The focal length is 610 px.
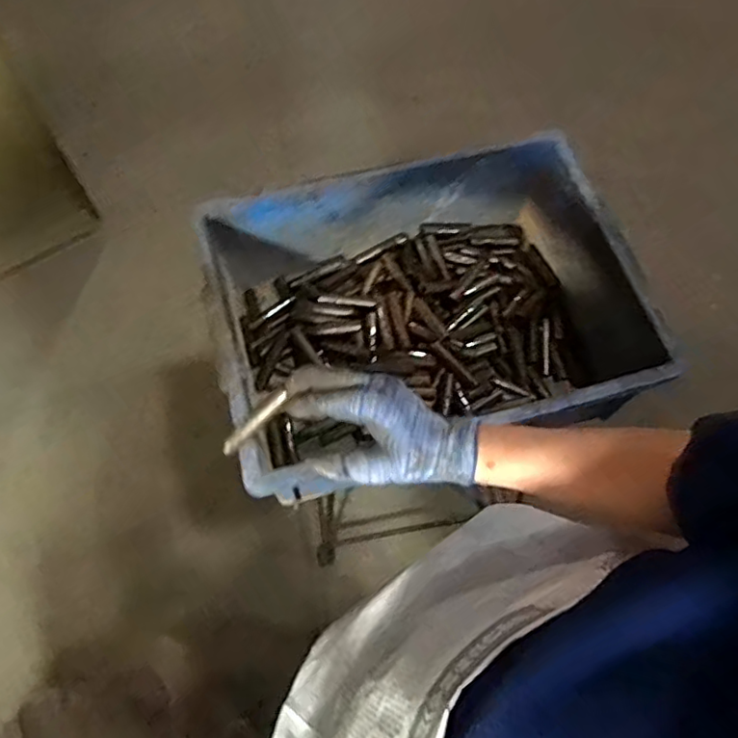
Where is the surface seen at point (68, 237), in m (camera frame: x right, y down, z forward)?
(-0.803, -0.352, 1.641)

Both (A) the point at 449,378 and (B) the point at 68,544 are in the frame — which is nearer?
(A) the point at 449,378

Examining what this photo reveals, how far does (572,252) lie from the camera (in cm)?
80.2

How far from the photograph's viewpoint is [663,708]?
8.70 inches

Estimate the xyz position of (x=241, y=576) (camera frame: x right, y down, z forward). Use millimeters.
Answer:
(-294, 479, 1414)

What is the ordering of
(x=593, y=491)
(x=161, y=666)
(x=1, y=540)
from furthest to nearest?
(x=1, y=540)
(x=161, y=666)
(x=593, y=491)

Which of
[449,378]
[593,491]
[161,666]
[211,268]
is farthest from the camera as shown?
[161,666]

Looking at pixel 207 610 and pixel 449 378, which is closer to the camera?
pixel 449 378

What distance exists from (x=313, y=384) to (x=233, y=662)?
109.9 centimetres

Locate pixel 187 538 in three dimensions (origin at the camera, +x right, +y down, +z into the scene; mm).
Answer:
(-423, 394, 1427)

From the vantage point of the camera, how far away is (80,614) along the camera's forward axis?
4.449ft

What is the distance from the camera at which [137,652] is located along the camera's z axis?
133.1cm

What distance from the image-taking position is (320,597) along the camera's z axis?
140.5 centimetres

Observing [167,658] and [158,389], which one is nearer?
[167,658]

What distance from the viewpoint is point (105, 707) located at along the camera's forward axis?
90.1 centimetres

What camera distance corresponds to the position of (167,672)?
1289 mm

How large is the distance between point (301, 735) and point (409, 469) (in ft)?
1.112

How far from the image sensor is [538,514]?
1.817 ft

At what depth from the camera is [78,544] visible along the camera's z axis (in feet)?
4.625

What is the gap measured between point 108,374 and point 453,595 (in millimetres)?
1289

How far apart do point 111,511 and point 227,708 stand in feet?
1.674

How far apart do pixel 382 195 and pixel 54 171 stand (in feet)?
3.729

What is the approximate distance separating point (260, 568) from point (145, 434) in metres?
0.429
